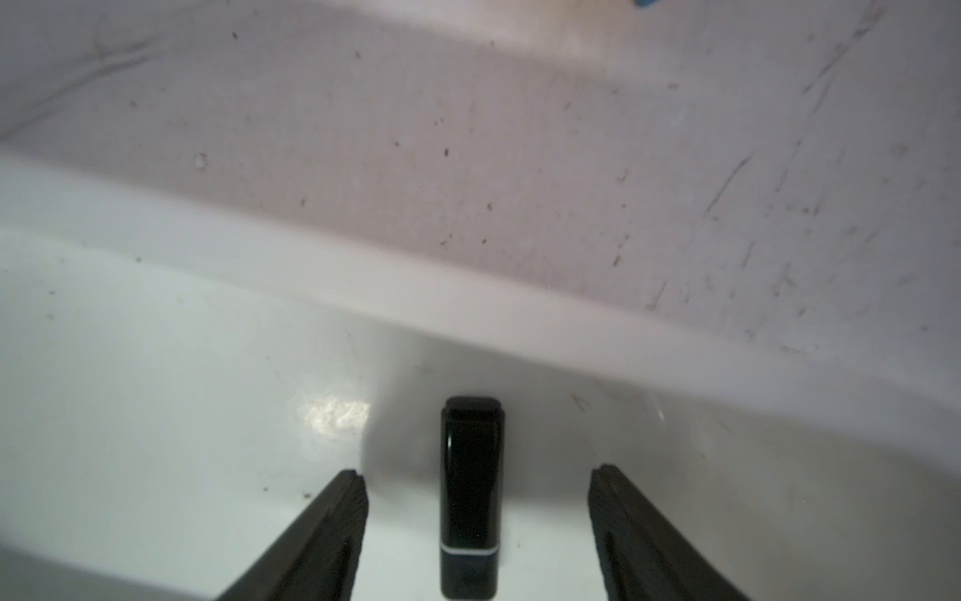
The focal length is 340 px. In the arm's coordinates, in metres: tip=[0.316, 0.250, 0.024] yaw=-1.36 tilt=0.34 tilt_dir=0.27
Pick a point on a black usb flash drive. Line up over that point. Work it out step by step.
Black usb flash drive: at (470, 494)
Where the gripper would land: (477, 487)
Error right in the picture ≈ -0.003 m
Error up in the picture ≈ -0.003 m
Picture right, in the arm's axes = (cos(yaw), sin(yaw)) = (cos(-1.36), sin(-1.36)) = (0.209, -0.978)
Picture up, in the arm's axes = (-sin(yaw), cos(yaw)) = (0.978, 0.209)
Move = error right · picture right + error up · picture up = -0.003 · (0.209, -0.978) + (-0.003) · (0.978, 0.209) = (-0.004, 0.002) m
Target = tip + move = (0.316, 0.250) + (-0.004, 0.002) = (0.312, 0.252) m
Distance to move = √((-0.004)² + 0.002²) = 0.004 m
Lined up before the move (within 0.02 m)? 0.004 < 0.02, so yes
